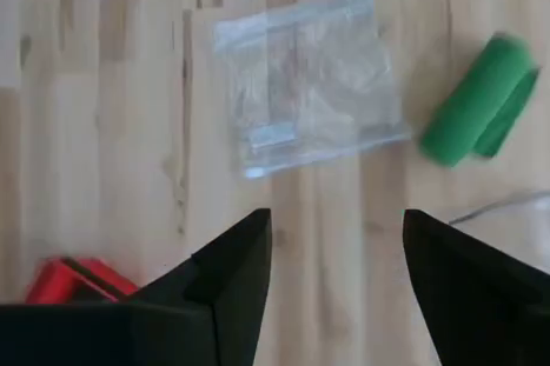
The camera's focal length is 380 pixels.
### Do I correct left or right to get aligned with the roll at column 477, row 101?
right

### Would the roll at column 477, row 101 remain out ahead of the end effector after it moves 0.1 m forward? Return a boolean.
true

